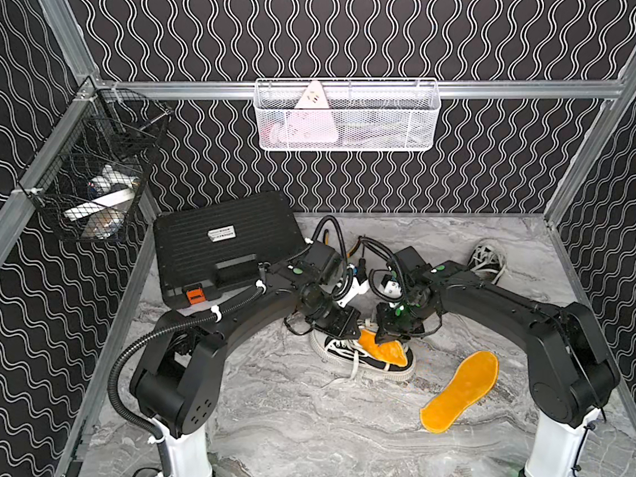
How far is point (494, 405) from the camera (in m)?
0.882
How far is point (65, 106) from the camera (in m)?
0.876
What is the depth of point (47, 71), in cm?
82.2
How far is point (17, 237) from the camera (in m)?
0.681
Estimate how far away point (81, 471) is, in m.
0.805
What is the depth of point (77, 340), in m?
0.914
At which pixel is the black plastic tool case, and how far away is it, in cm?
(201, 252), 105.7 cm
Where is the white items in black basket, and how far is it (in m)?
(102, 217), 0.839 m
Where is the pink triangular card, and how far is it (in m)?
(302, 127), 0.896 m
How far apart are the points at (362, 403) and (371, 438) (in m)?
0.072
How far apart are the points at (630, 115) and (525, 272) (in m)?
0.428
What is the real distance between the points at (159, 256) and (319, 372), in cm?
50.5
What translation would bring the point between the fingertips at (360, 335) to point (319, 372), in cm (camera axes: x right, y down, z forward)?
-8.6, 9.0, 5.3
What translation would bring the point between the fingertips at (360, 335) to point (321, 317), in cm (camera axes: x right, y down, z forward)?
-7.9, -5.2, -10.2
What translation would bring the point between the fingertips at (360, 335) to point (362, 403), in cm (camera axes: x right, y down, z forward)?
0.5, 14.4, 0.9
